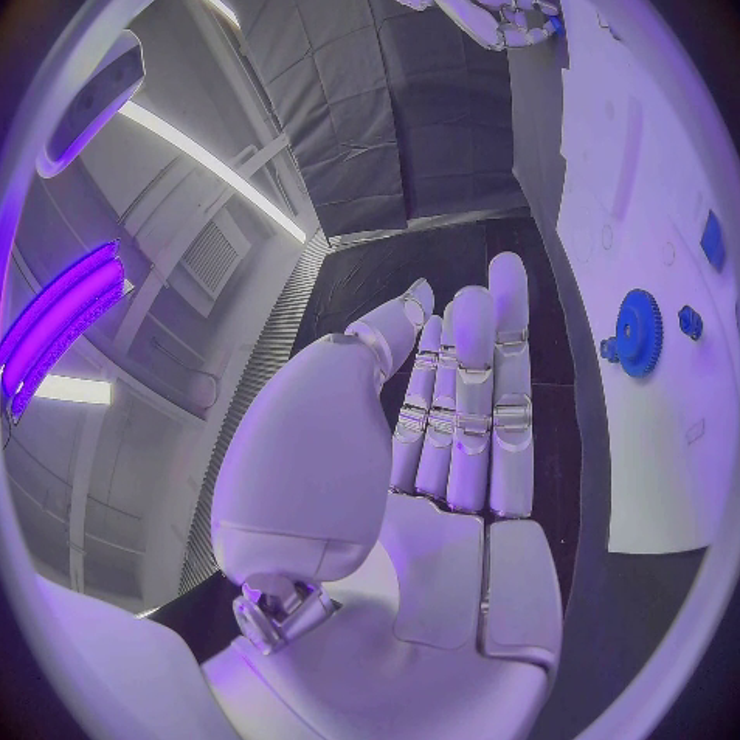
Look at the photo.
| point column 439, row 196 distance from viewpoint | 37 inches |
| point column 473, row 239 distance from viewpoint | 37 inches |
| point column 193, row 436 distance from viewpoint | 53 inches |
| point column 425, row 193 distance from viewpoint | 37 inches |
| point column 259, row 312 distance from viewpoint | 72 inches |
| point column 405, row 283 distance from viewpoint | 39 inches |
